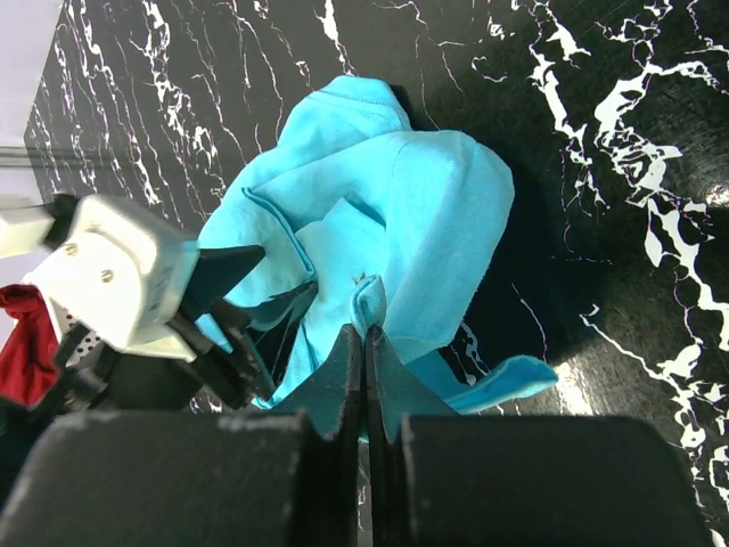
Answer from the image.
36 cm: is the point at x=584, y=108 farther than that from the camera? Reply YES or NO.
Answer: NO.
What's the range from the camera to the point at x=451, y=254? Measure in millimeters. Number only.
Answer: 199
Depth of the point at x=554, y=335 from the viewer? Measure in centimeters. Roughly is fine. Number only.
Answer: 24
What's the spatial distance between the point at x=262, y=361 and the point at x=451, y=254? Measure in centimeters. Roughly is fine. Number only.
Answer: 12
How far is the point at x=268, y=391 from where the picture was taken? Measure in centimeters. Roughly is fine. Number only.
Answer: 27
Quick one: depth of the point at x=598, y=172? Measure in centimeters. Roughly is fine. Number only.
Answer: 21
